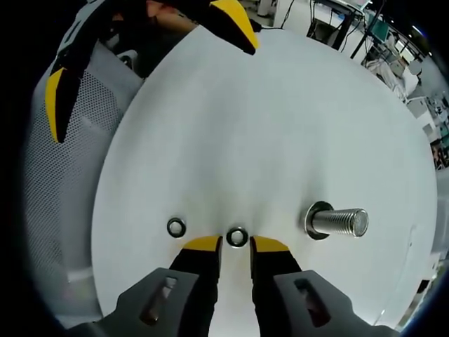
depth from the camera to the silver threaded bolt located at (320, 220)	0.097 metres.
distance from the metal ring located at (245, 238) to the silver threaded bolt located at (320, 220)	0.065 metres.
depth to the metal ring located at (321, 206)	0.111 metres.
